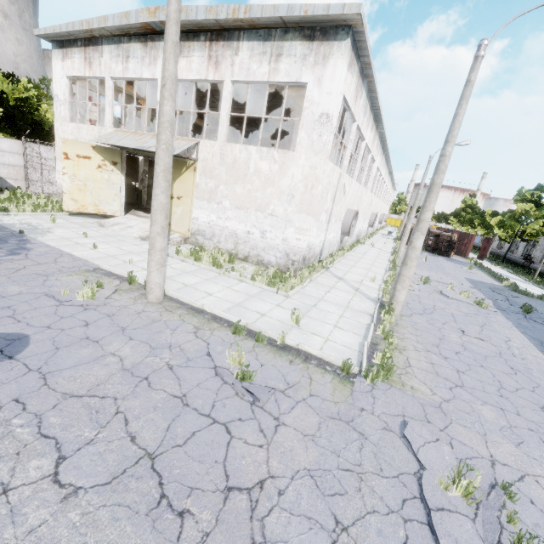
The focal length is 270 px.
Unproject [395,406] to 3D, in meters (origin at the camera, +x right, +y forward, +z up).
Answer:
(2.47, 5.44, -2.69)

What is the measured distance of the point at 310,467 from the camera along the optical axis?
387cm

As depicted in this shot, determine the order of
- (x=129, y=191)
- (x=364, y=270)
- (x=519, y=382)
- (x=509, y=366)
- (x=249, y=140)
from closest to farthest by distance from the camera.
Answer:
(x=519, y=382)
(x=509, y=366)
(x=364, y=270)
(x=129, y=191)
(x=249, y=140)

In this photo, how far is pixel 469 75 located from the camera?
8.33 meters

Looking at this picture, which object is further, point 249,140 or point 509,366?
point 249,140

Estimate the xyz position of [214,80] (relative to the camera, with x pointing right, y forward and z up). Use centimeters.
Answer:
(-269, 1276, 899)

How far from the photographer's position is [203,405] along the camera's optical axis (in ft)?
15.1

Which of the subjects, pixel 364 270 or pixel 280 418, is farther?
pixel 364 270

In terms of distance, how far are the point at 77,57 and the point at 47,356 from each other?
19511 mm

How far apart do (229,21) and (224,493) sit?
15612mm

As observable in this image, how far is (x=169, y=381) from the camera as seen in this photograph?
496 cm

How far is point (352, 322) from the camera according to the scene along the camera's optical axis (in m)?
9.00

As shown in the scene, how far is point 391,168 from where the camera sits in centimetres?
3969

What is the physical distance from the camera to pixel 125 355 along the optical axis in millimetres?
5402

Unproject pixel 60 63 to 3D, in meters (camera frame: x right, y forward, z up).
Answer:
(-13.04, 16.80, 12.89)

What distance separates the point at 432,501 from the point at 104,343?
6.17 meters

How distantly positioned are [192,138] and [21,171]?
16655mm

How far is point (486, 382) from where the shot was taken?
22.9 feet

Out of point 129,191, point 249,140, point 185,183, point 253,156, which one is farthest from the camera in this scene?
point 249,140

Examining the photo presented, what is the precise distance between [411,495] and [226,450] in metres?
2.63

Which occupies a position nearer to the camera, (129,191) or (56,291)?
(56,291)

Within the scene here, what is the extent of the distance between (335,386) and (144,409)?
3.62 metres

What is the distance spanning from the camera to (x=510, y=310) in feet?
46.3
